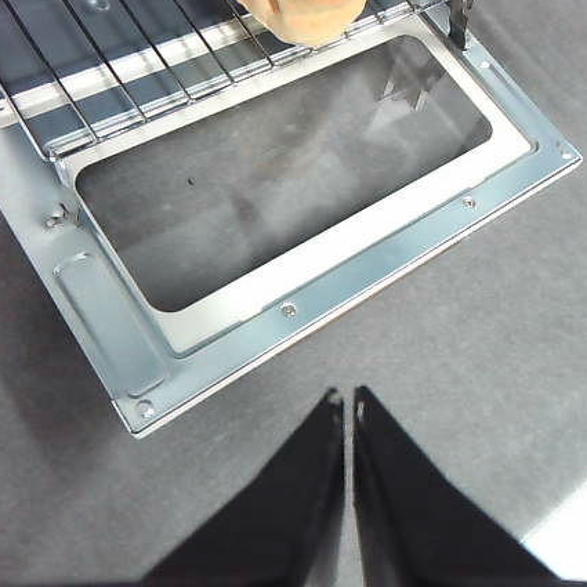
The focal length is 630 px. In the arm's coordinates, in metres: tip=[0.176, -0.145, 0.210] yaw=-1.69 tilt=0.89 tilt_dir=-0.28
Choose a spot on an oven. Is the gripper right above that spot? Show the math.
Oven: pixel (209, 185)
Where the gripper would land: (275, 510)
Offset right in the image: about -0.048 m
Offset up in the image: about 0.173 m
Image right, in the arm's axes = (cos(yaw), sin(yaw)) = (cos(-1.69), sin(-1.69)) = (-0.119, -0.993)
Image up, in the arm's axes = (-sin(yaw), cos(yaw)) = (0.993, -0.119)
Move = offset right * image right + offset up * image up = -0.048 * (-0.119, -0.993) + 0.173 * (0.993, -0.119) = (0.178, 0.027) m
Goal = tip + move = (0.176, -0.145) + (0.178, 0.027) = (0.354, -0.118) m
Distance to move = sqrt(0.178^2 + 0.027^2) = 0.180 m
Lined up (within 0.02 m)? 0.180 >= 0.02, so no
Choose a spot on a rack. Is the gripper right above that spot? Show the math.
Rack: pixel (98, 28)
Where the gripper would land: (275, 510)
Offset right in the image: about -0.116 m
Offset up in the image: about 0.249 m
Image right, in the arm's axes = (cos(yaw), sin(yaw)) = (cos(-1.69), sin(-1.69)) = (-0.119, -0.993)
Image up, in the arm's axes = (-sin(yaw), cos(yaw)) = (0.993, -0.119)
Move = offset right * image right + offset up * image up = -0.116 * (-0.119, -0.993) + 0.249 * (0.993, -0.119) = (0.261, 0.086) m
Goal = tip + move = (0.176, -0.145) + (0.261, 0.086) = (0.437, -0.059) m
Distance to move = sqrt(0.261^2 + 0.086^2) = 0.275 m
Lined up (within 0.02 m)? 0.275 >= 0.02, so no
